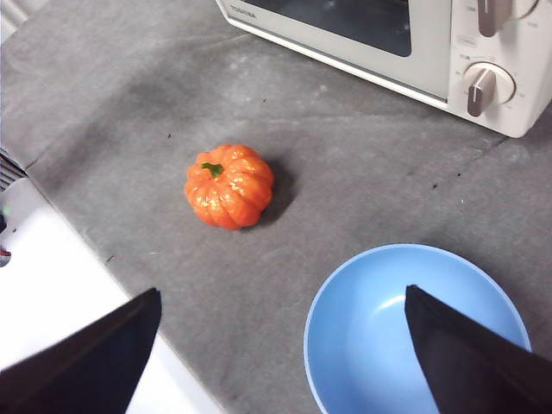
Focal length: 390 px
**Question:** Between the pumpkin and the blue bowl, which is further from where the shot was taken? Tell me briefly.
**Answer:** The pumpkin is farther.

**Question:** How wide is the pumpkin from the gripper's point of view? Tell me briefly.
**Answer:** About 8.1cm.

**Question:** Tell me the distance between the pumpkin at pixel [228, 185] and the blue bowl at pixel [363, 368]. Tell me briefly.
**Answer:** roughly 18.4cm

